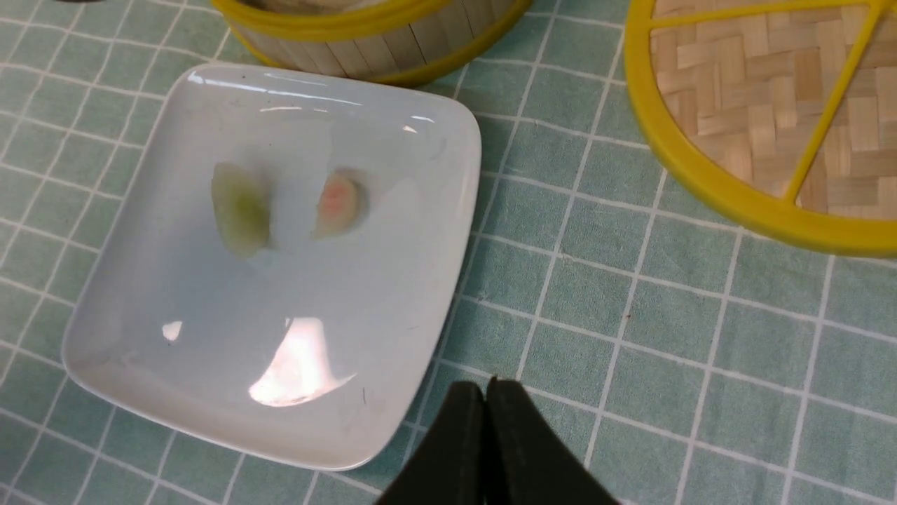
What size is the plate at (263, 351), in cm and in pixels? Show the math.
Physical size ~ 23.8 cm
Edge pixels: (214, 442), (340, 79)
Apparent size = sqrt((340 - 214)**2 + (442 - 79)**2) = 384 px
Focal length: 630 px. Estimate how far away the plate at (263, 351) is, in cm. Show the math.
Distance = focal length * physical size / apparent size = 630 * 23.8 / 384 = 39.0 cm
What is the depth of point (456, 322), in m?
0.37
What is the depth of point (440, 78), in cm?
42.5
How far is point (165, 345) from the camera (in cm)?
40.6
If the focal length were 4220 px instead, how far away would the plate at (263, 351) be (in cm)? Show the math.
Distance = focal length * physical size / apparent size = 4220 * 23.8 / 384 = 261.6 cm
